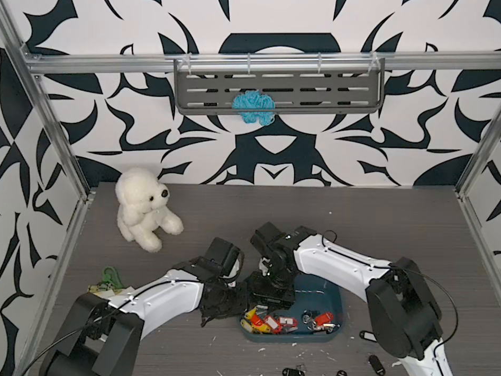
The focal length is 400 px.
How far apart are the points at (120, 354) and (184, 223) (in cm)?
67.1
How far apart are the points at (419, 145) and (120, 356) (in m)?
1.008
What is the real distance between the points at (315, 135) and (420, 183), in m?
0.387
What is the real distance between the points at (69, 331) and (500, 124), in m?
1.124
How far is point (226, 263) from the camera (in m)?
0.772
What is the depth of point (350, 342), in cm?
92.3
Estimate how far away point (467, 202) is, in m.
1.267
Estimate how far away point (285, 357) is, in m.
0.903
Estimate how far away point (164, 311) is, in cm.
57.3
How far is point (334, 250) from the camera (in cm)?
68.5
